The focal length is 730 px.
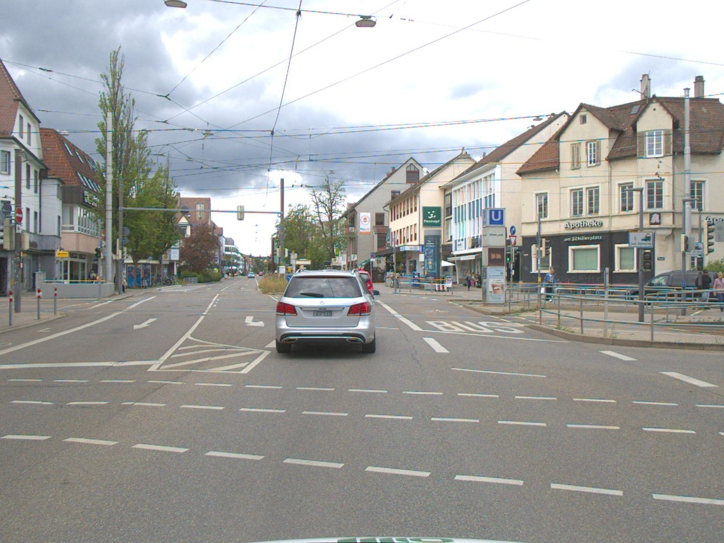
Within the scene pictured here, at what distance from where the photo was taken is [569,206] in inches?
2043

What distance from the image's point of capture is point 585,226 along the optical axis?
50786mm

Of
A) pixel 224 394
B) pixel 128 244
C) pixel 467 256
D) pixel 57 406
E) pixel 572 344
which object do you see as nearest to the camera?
pixel 57 406

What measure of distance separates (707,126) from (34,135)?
155ft

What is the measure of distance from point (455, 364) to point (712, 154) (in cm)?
4191

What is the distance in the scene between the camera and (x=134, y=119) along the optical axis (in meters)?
59.3

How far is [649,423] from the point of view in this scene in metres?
7.53

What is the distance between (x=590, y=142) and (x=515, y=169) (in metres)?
11.0

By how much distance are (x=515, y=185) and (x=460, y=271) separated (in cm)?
1519

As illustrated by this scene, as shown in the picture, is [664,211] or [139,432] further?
[664,211]

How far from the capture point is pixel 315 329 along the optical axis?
39.8 ft

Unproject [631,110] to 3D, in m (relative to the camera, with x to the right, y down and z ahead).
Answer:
(18.71, -10.64, 50.75)

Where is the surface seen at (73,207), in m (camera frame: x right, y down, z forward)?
(-25.65, -5.48, 64.90)

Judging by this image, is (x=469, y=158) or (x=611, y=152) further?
(x=469, y=158)

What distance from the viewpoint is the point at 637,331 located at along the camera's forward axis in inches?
736

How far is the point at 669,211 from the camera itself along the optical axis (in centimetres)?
4631

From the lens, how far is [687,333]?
18474 mm

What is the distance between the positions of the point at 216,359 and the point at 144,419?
16.4 ft

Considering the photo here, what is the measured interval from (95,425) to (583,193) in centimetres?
4786

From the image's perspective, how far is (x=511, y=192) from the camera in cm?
6114

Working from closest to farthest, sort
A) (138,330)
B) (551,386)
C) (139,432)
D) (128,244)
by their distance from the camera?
(139,432) < (551,386) < (138,330) < (128,244)

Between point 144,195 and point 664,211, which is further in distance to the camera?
point 144,195

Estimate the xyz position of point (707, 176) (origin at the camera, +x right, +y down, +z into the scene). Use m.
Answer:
(22.21, -5.83, 47.04)
